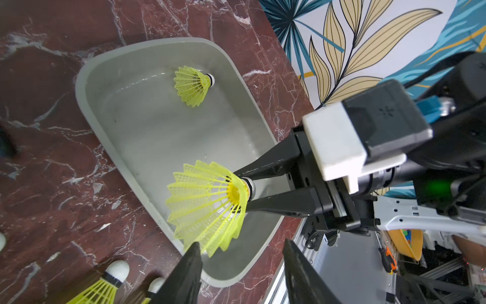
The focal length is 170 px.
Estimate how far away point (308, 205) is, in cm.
14.4
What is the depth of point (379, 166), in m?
0.086
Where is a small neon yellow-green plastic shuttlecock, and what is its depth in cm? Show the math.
Location: (193, 82)
Endpoints: (175, 73), (205, 94)
Apparent span = sqrt((205 - 175)^2 + (94 - 73)^2) = 37 px
Real span: about 6.5 cm
Distance = focal length * real span / apparent span = 170 * 6.5 / 37 = 29.9 cm
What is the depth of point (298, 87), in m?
0.594
